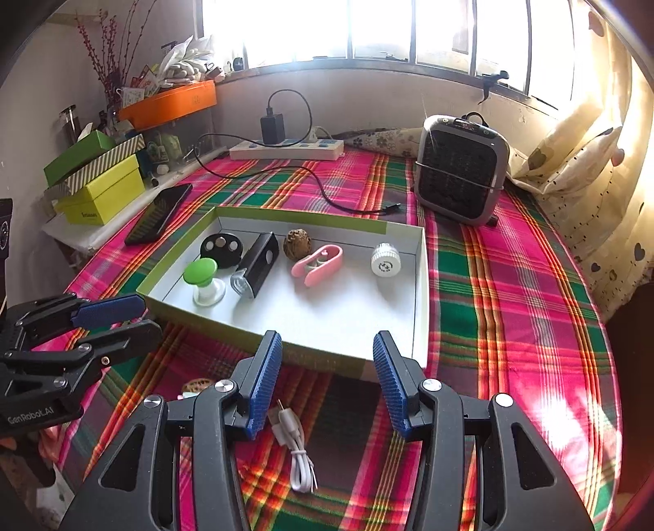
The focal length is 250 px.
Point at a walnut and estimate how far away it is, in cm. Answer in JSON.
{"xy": [297, 244], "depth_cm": 23.4}
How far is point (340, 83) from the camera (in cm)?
45.3
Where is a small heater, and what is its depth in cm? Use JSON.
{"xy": [462, 172], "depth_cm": 25.3}
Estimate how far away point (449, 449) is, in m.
0.048
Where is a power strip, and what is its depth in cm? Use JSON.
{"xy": [286, 151], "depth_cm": 47.3}
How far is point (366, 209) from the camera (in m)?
0.320
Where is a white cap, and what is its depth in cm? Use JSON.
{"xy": [385, 258], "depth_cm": 21.5}
